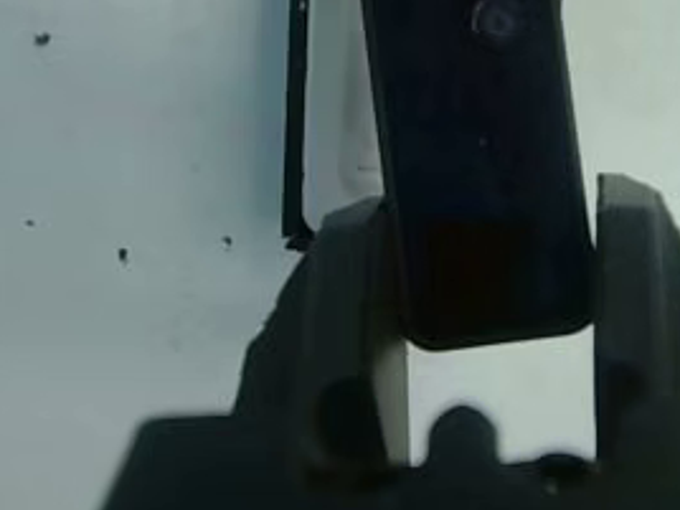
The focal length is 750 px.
I'd like to know which is nearer the camera: the point at [19, 333] or the point at [353, 168].

The point at [353, 168], I think.

What depth would a depth sensor at the camera report for the point at [115, 374]? (Unit: meters) A rough figure will do.

Roughly 0.18 m from the viewpoint.

Depth reading at the point at [194, 3]? (Unit: meters) A rough figure will do.

0.16 m.

